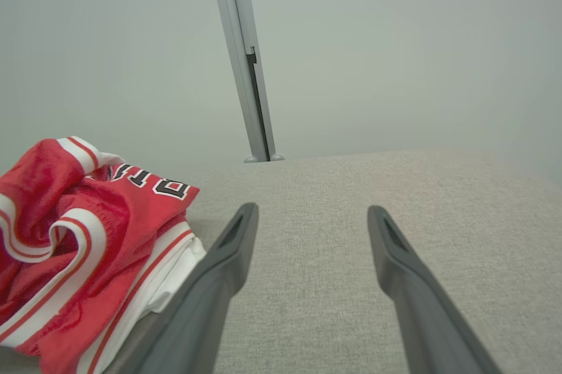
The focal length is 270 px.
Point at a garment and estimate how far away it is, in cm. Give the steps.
Pixel: (70, 239)
Edges: (40, 356), (105, 153)
Apparent size = √((105 - 40)² + (356 - 153)²) = 213 px
Actual size ≈ 14.6 cm
Distance from the camera = focal length · actual size / apparent size = 270 · 14.6 / 213 = 18.5 cm
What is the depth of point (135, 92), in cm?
63.6
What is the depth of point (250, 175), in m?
0.388
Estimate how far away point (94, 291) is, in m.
0.179
